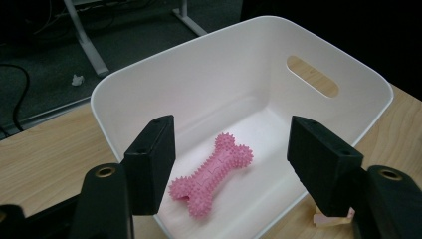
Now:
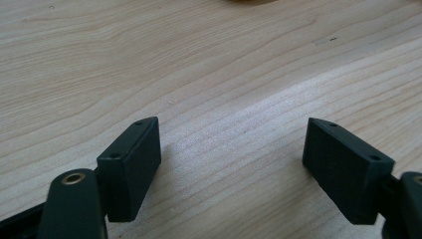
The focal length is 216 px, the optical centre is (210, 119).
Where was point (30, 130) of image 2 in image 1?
out of view
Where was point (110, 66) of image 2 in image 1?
out of view
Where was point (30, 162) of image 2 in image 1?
out of view
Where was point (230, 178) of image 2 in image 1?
out of view
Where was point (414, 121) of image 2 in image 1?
out of view
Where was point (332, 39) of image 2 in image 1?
out of view
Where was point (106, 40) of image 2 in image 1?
out of view
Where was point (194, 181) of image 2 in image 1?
out of view
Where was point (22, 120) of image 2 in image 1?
out of view
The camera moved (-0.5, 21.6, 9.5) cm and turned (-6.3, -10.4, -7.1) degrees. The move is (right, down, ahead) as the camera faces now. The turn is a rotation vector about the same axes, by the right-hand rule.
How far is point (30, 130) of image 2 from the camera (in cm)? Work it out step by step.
Match in image 1: out of view, so can't triangulate
Estimated depth ≈ 11.2 cm
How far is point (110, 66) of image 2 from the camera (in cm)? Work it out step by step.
Match in image 1: out of view, so can't triangulate
Estimated depth ≈ 13.4 cm
